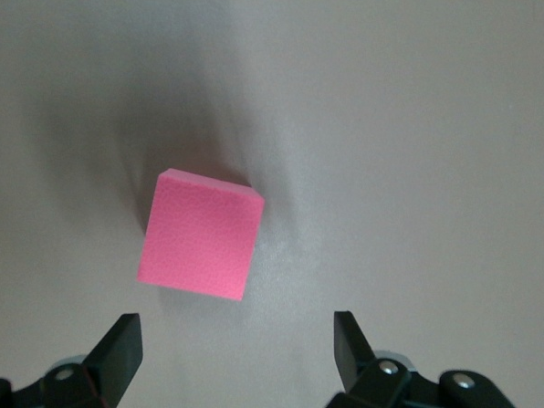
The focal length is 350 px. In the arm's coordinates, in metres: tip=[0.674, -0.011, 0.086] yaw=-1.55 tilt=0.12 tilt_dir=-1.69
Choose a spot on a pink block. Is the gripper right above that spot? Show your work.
Pink block: at (203, 225)
Going straight down, the gripper lands at: (234, 289)
Error right in the picture ≈ -0.015 m
Error up in the picture ≈ 0.036 m
Picture right, in the arm's axes = (cos(yaw), sin(yaw)) = (cos(-1.55), sin(-1.55)) = (0.021, -1.000)
Picture up, in the arm's axes = (-sin(yaw), cos(yaw)) = (1.000, 0.021)
Move = error right × picture right + error up × picture up = -0.015 × (0.021, -1.000) + 0.036 × (1.000, 0.021) = (0.036, 0.016) m
Target = tip + move = (0.674, -0.011) + (0.036, 0.016) = (0.710, 0.005) m
Length of the move = √(0.036² + 0.016²) = 0.039 m
Lined up (within 0.02 m)? 0.039 ≥ 0.02, so no
